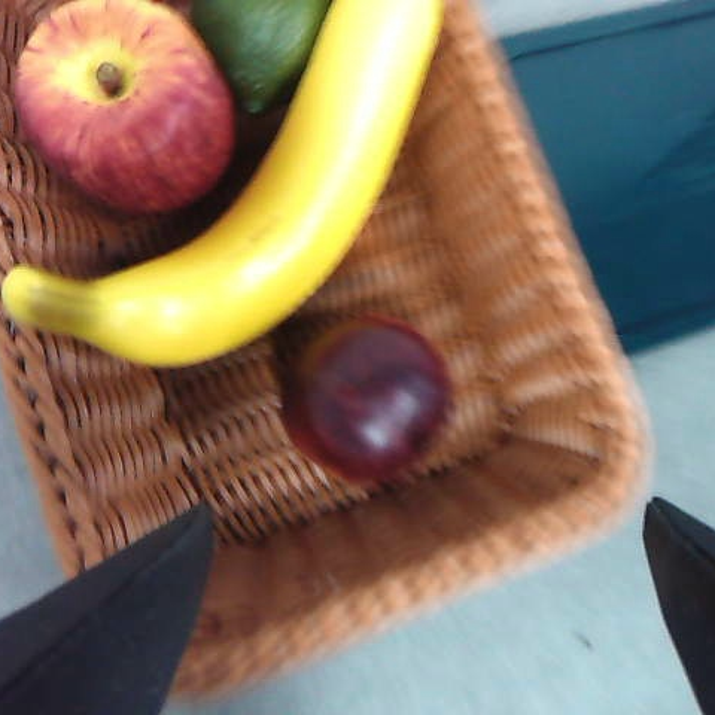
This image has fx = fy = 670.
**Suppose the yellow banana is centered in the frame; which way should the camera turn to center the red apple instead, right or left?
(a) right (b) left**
b

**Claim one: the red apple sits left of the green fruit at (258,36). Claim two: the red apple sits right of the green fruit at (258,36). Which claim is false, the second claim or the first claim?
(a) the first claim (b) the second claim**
b

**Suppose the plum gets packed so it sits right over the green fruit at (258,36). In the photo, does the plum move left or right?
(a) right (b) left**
b

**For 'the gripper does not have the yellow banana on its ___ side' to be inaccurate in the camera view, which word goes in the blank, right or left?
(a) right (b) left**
b

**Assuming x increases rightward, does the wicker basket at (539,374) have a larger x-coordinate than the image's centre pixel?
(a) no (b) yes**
b

